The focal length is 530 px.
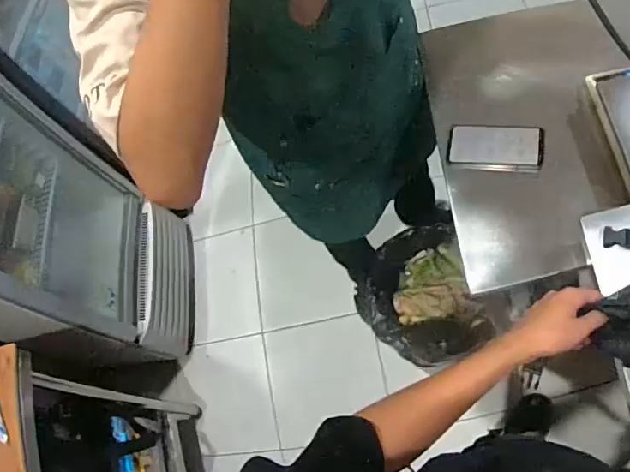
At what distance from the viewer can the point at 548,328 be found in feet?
1.745

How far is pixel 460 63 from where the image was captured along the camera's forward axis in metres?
0.917

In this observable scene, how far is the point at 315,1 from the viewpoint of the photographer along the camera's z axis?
2.002 feet

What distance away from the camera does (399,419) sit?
512 millimetres

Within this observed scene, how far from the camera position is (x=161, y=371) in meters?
1.767

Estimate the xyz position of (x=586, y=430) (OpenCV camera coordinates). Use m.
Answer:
(0.704, 0.566, 1.250)

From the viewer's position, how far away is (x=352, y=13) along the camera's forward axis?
66.9cm

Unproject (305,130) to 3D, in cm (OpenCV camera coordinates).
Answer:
(-1.8, -15.9, 80.0)

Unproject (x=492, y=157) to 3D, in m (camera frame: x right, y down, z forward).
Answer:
(0.298, -0.133, 0.845)

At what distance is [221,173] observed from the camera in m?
2.040

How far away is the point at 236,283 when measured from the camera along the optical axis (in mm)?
1933

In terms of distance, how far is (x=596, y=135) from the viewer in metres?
0.766
